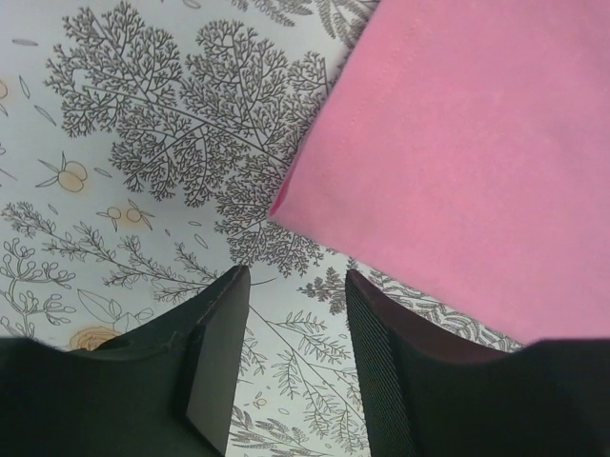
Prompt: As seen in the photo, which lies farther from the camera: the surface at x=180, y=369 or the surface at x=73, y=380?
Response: The surface at x=180, y=369.

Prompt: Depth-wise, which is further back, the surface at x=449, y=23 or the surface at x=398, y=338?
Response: The surface at x=449, y=23.

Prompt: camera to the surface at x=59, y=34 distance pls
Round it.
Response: 14 centimeters.

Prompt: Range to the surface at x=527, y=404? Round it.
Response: 4 centimeters.

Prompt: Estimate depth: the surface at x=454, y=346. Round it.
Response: 7 centimeters.

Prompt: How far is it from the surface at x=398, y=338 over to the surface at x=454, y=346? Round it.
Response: 1 centimeter.

